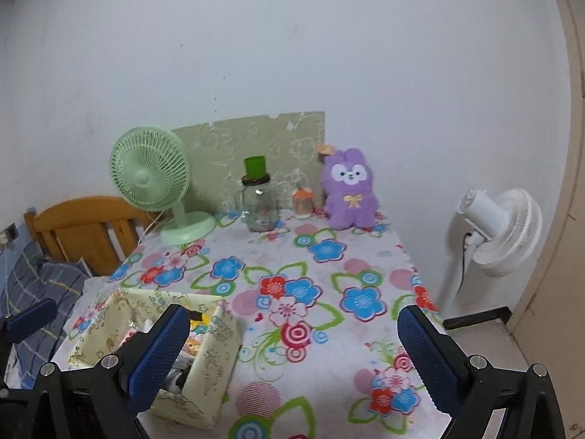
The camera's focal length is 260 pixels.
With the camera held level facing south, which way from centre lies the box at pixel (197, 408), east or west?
East.

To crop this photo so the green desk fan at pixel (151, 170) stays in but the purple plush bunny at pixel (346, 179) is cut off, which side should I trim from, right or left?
Right.

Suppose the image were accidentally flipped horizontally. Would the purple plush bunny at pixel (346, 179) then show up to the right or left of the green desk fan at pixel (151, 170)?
Left.

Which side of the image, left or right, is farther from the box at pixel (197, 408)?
Right.

